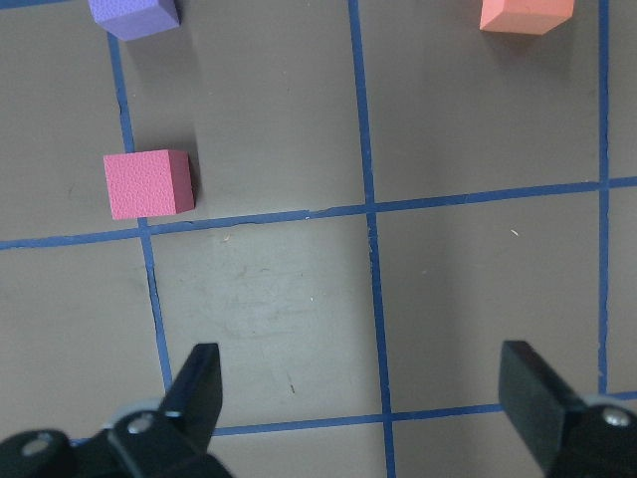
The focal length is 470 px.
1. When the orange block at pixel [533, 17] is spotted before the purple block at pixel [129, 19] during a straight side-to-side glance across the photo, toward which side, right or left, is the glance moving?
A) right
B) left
B
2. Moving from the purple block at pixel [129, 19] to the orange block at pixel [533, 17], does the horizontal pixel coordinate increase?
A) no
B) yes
B
